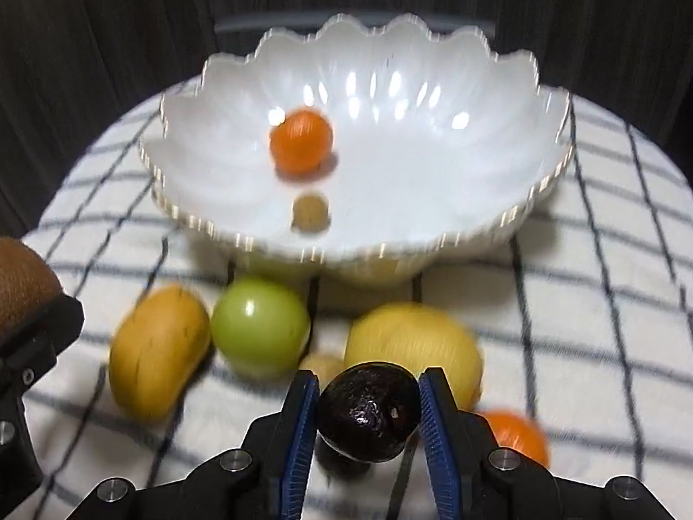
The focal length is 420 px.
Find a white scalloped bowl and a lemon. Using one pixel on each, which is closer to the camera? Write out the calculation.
White scalloped bowl: pixel (449, 136), depth ≈ 32.1 cm
Lemon: pixel (411, 335), depth ≈ 16.7 cm
Compare the depths: 16.7 < 32.1
Closer: lemon
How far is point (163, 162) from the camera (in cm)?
24.4
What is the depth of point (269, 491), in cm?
6.7
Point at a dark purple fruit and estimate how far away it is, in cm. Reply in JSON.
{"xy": [369, 409], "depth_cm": 10.8}
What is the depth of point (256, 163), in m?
0.312
